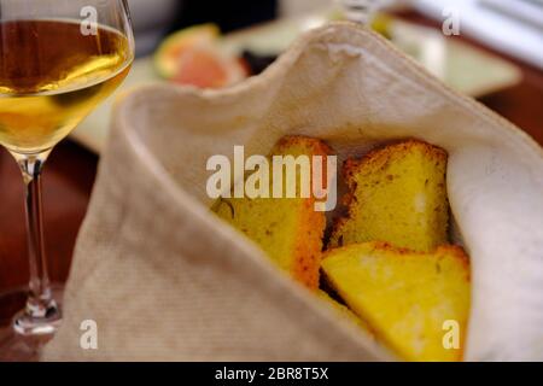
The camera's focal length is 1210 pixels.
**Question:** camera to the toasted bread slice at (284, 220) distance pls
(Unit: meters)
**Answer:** approx. 0.552 m

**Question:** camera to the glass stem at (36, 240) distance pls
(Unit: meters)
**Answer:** approx. 0.693 m

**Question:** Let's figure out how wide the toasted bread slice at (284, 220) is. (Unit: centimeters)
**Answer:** approx. 6.2 cm

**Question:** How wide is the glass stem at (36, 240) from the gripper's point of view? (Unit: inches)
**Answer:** approx. 0.3 in

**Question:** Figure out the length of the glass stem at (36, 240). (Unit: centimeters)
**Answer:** approx. 9.4 cm

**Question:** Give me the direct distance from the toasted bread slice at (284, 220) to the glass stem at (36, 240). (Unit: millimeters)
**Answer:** approx. 199 mm

